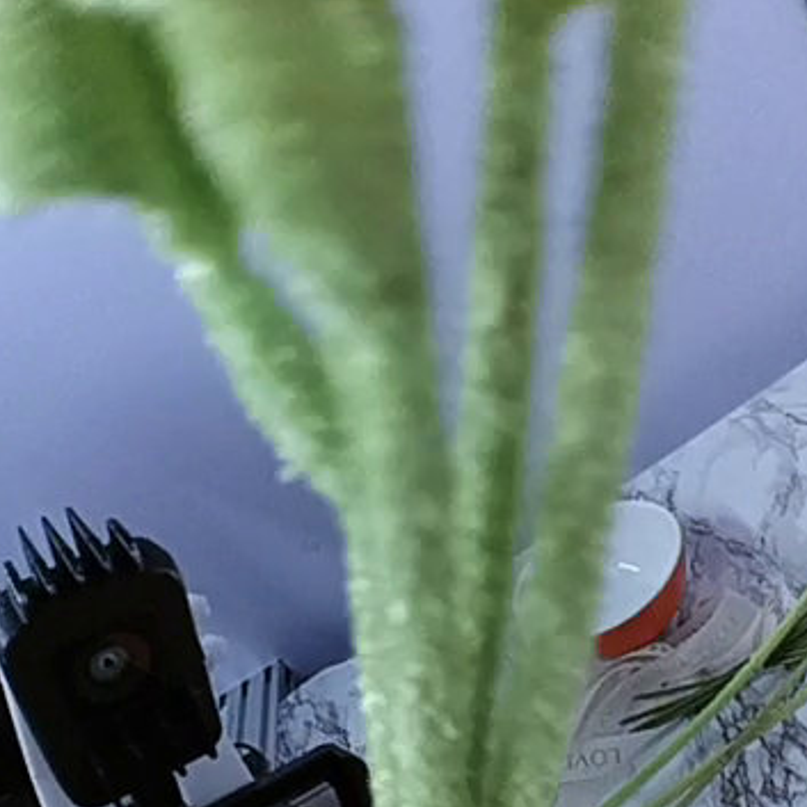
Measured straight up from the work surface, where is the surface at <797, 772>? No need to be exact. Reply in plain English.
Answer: Measured up from the work surface, the surface at <797, 772> is at 0.00m.
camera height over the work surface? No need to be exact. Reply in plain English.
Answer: The camera is 0.35m above the work surface.
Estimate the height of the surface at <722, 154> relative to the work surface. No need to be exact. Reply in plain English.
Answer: Relative to the work surface, the height of the surface at <722, 154> is 0.17m.
